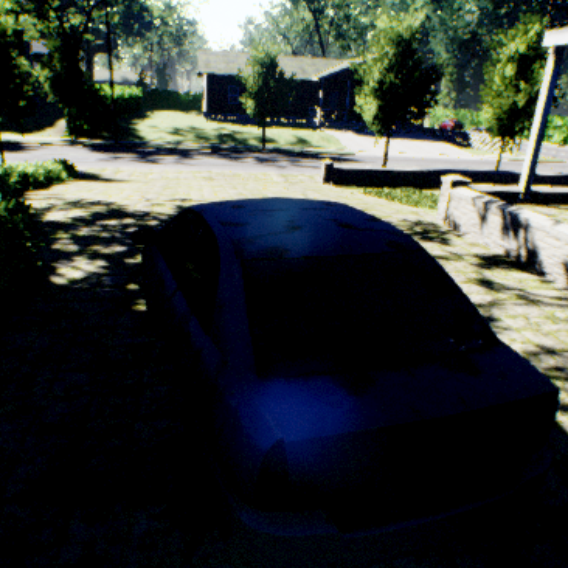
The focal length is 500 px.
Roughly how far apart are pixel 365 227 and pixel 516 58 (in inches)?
966

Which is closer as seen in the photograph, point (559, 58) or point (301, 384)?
point (301, 384)

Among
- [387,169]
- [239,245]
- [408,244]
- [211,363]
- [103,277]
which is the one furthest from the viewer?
[387,169]

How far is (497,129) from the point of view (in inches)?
970

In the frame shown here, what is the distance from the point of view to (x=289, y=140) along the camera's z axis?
1548 inches

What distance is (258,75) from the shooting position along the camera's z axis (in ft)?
103

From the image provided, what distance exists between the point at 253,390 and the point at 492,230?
821cm

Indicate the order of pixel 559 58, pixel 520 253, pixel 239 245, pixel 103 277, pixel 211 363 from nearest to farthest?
1. pixel 211 363
2. pixel 239 245
3. pixel 103 277
4. pixel 520 253
5. pixel 559 58

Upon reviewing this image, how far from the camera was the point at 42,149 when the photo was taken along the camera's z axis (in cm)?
2826

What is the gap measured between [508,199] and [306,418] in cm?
1058

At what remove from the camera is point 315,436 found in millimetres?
2032

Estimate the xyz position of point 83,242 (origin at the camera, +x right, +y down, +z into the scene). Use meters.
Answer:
(-3.35, -0.67, 8.37)

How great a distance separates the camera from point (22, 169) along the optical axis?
14.0 m

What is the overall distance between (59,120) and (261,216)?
1713 inches

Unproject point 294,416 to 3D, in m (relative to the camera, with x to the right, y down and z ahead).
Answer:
(0.04, 0.58, 2.12)

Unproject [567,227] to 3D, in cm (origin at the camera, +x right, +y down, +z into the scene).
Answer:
(429, -85, 754)

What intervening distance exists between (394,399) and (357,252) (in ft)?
3.58

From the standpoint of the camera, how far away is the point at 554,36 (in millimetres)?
9875

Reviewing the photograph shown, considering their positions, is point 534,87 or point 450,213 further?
point 534,87

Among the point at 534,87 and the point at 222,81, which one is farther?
the point at 222,81

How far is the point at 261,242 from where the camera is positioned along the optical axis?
121 inches

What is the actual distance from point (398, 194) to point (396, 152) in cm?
2029

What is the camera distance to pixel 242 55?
52075 mm
